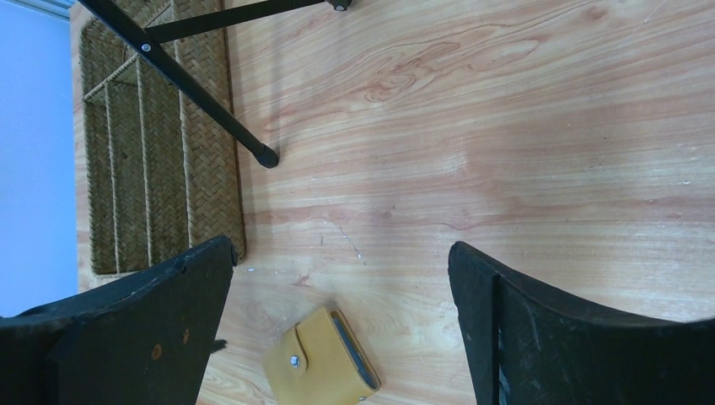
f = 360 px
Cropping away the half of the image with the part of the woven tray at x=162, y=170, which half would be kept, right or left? right
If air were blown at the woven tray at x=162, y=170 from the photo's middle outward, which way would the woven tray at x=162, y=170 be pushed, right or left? left
